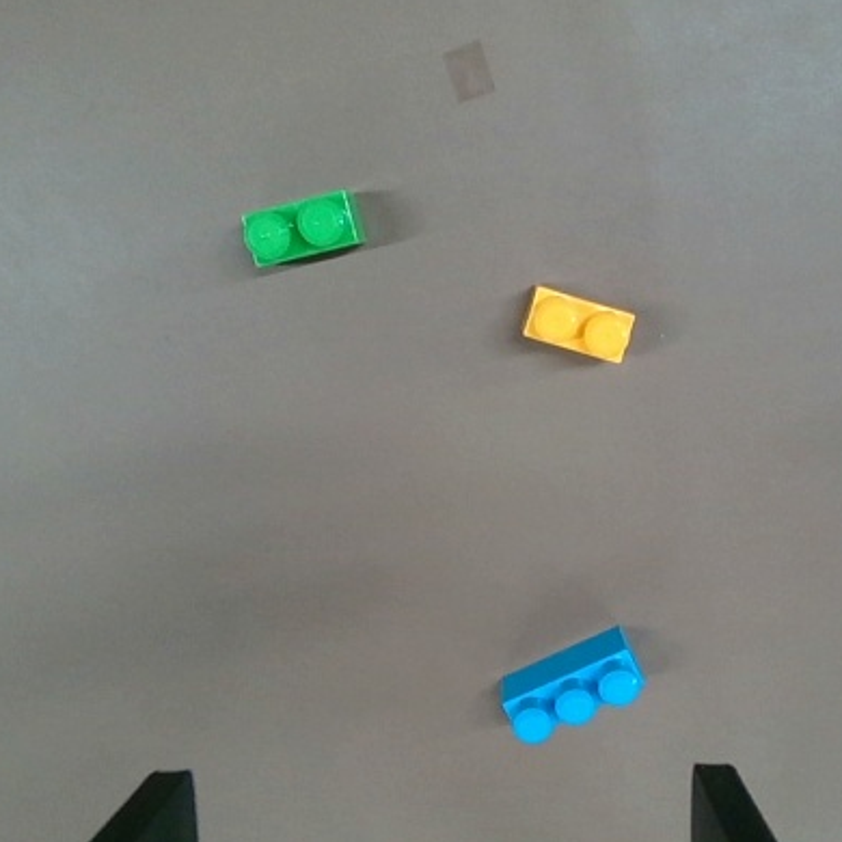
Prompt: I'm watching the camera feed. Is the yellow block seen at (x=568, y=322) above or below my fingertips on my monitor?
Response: above

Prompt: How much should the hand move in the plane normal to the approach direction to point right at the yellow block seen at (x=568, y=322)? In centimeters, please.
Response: right 5.0 cm, then up 11.8 cm

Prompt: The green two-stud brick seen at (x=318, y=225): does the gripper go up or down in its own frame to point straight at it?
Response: up

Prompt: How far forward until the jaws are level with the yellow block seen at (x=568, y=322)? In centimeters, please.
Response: 34.5 cm

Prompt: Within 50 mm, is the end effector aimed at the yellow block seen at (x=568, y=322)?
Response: no

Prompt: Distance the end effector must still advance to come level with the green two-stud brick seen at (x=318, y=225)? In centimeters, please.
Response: 32.2 cm

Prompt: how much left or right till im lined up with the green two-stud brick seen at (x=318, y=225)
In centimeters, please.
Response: left 9.3 cm

